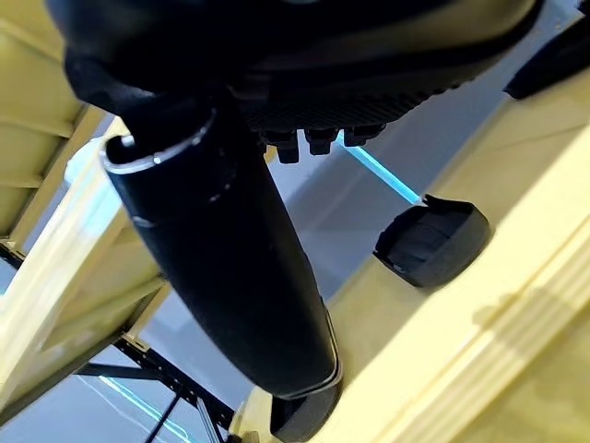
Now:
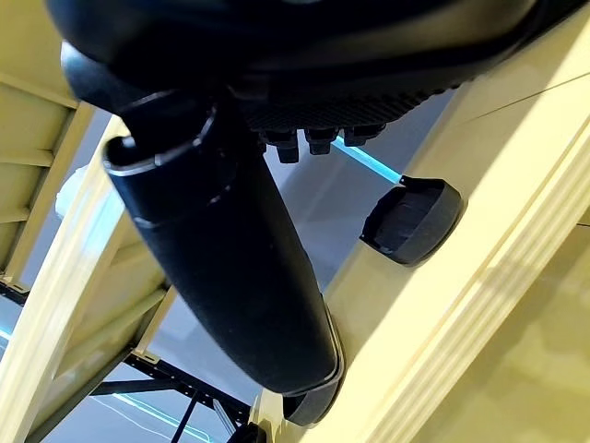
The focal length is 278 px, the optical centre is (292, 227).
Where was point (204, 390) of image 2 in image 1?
[189, 387]
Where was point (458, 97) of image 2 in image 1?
[492, 122]
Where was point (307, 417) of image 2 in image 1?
[294, 434]
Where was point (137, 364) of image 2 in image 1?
[127, 349]
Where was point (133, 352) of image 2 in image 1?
[124, 336]
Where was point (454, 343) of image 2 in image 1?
[469, 381]
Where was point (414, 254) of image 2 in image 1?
[431, 278]
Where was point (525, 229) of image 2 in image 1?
[563, 266]
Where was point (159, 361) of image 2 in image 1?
[149, 349]
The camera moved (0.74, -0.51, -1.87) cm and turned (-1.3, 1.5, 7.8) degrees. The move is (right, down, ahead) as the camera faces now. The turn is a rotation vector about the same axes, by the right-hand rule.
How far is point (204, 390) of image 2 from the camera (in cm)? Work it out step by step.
Match in image 1: (189, 387)
Lens distortion: small
With the camera's turn undone = (189, 387) rotated by (1.3, -1.5, -7.8) degrees = (204, 393)
Disparity in y = 393 − 390 = 3 px, too small to triangulate
Estimated depth ≈ 84.8 cm
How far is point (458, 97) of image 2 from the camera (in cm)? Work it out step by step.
Match in image 1: (492, 122)
Lens distortion: small
With the camera's turn undone = (492, 122) rotated by (1.3, -1.5, -7.8) degrees = (467, 91)
Disparity in x = 467 − 458 = 9 px, too small to triangulate
Estimated depth ≈ 60.1 cm
